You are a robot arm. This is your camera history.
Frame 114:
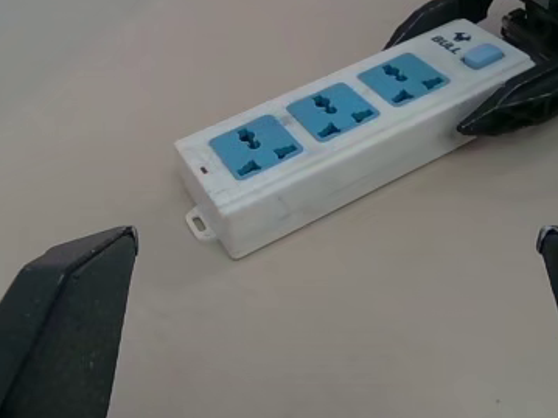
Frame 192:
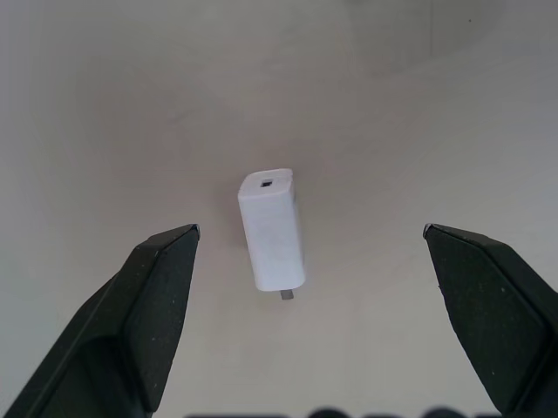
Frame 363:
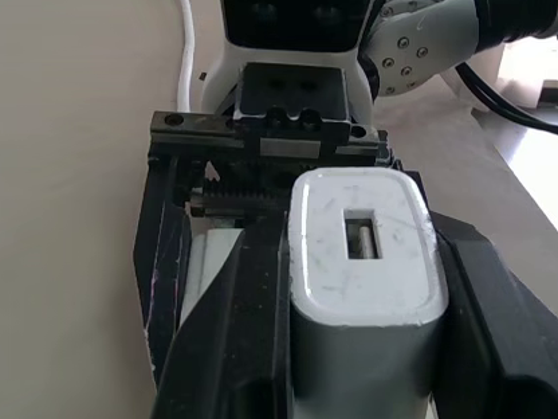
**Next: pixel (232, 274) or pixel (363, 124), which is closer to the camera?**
pixel (232, 274)

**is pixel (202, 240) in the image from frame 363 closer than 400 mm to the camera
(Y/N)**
Y

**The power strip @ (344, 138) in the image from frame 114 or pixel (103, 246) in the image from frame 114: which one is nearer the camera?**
pixel (103, 246) in the image from frame 114

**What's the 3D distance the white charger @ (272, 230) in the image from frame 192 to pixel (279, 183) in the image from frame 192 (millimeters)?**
21

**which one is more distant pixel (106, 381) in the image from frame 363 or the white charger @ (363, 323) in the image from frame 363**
pixel (106, 381) in the image from frame 363

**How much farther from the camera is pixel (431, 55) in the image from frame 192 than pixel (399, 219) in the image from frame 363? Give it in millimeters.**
61

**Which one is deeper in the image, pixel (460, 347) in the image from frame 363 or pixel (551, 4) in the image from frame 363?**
pixel (551, 4) in the image from frame 363

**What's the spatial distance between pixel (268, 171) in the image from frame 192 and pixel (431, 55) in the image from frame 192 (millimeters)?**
87

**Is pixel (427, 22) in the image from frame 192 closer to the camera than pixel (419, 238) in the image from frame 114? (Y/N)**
Y

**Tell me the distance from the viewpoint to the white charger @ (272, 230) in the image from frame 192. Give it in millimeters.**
151

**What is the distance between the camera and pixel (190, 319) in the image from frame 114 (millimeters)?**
262

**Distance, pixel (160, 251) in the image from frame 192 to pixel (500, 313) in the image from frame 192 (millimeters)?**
72

